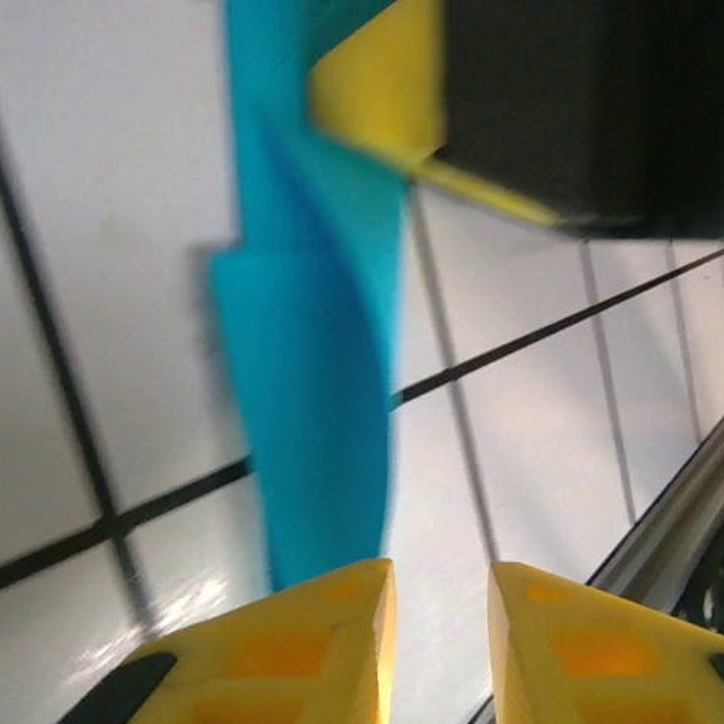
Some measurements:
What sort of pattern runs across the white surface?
A grid of dark lines
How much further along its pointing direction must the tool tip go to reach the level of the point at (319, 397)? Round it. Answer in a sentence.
Ignoring sideways offset, the point at (319, 397) is ahead of the fingertips along the gripper's pointing direction by 0.05 meters.
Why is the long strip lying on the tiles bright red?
The long strip isn't red; it's blue.
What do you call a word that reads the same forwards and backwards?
A palindrome
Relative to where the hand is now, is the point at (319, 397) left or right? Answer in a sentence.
Aligning the TCP with the point at (319, 397) requires a shift to the left.
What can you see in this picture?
Blue strip, black-and-yellow object, yellow gripper fingers, white tiles, metallic edge
